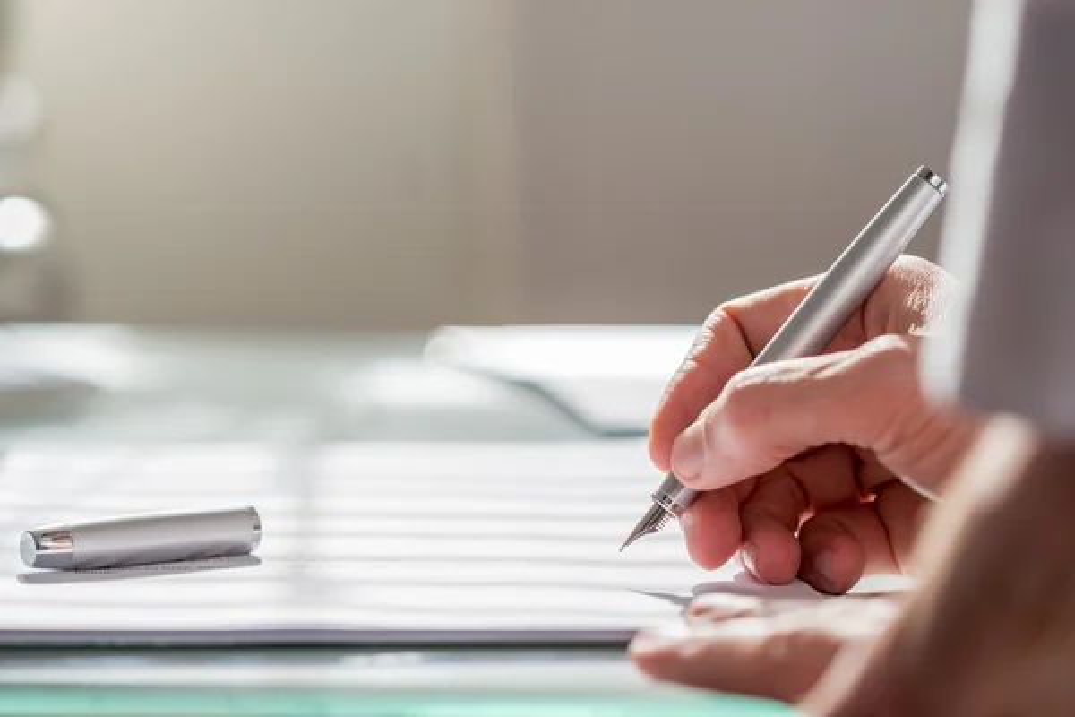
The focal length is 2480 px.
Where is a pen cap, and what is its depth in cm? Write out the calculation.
Position in the image: (144, 540)
Opposite edges: (20, 551), (260, 529)
Span in the image = sqrt((260 - 20)**2 + (551 - 529)**2) = 241 px
Real span ~ 5.9 cm
Depth = focal length * real span / span in the image = 2480 * 5.9 / 241 = 60.7 cm
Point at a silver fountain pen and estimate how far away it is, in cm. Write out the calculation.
Position in the image: (825, 307)
Opposite edges: (624, 547), (936, 174)
Span in the image = sqrt((936 - 624)**2 + (547 - 174)**2) = 486 px
Real span ~ 12.7 cm
Depth = focal length * real span / span in the image = 2480 * 12.7 / 486 = 64.8 cm
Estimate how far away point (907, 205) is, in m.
0.638
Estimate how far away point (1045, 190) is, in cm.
40.5
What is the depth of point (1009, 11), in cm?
41.3
